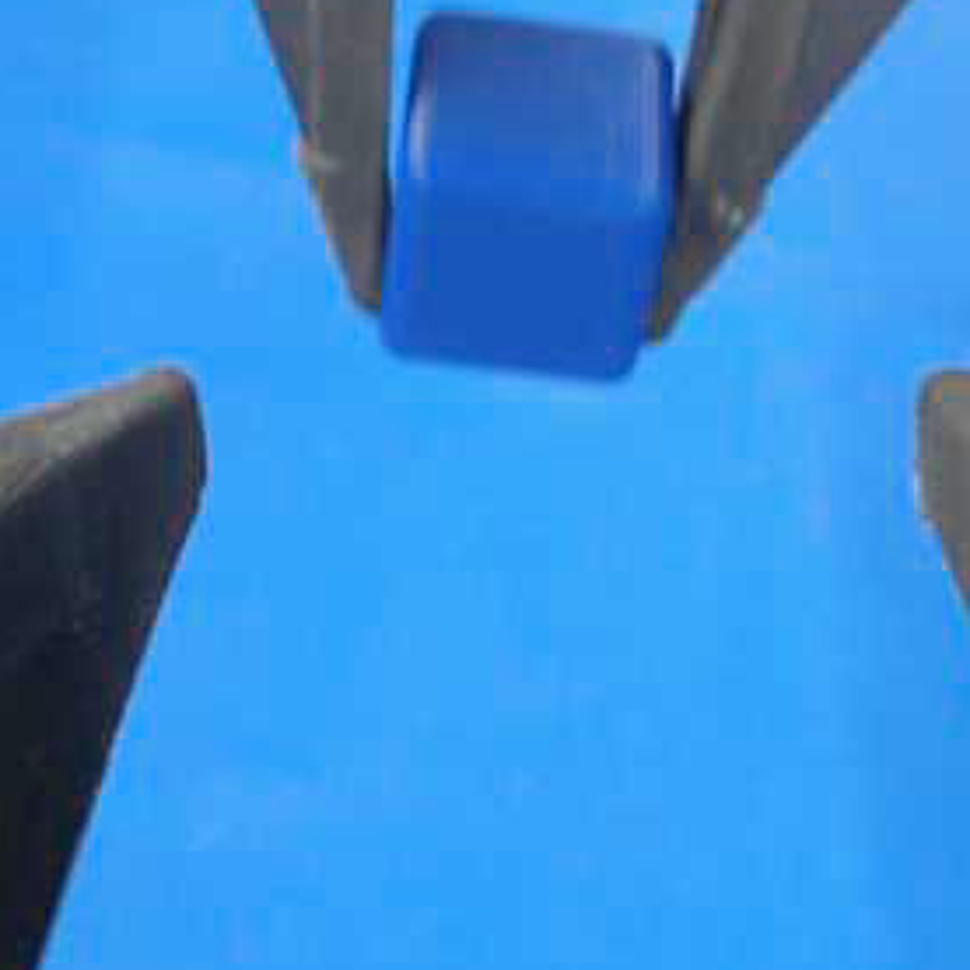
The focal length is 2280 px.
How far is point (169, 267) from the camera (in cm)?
54.1
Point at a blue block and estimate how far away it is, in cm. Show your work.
Pixel: (523, 197)
Opposite edges: (393, 178), (671, 214)
Apparent size = √((671 - 393)² + (214 - 178)²) = 280 px
True size ≈ 3.1 cm
Depth = focal length × true size / apparent size = 2280 × 3.1 / 280 = 25.2 cm
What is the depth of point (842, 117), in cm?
63.3
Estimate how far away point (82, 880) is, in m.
0.42
